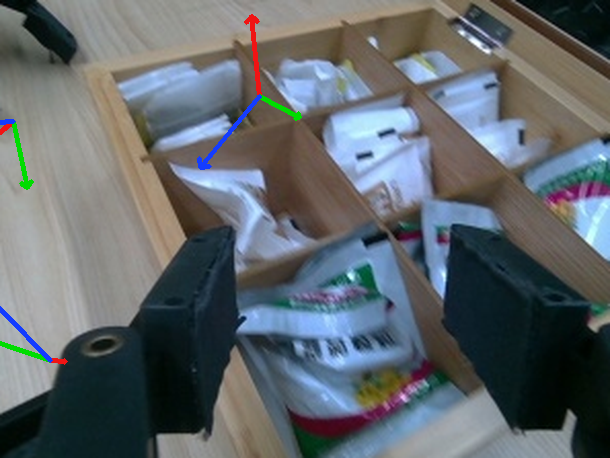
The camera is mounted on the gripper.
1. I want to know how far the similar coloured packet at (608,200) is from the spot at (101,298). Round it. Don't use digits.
Twenty-five centimetres
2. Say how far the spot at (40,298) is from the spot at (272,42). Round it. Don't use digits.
Eighteen centimetres
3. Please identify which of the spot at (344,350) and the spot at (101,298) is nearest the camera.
The spot at (344,350)
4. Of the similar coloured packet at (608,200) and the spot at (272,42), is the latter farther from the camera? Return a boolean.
True
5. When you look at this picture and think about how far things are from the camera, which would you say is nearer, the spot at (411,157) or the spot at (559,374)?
The spot at (559,374)
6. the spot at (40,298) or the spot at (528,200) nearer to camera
The spot at (528,200)
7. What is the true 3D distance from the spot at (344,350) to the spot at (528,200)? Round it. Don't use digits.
Eleven centimetres
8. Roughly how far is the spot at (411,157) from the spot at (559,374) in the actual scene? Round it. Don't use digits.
Sixteen centimetres
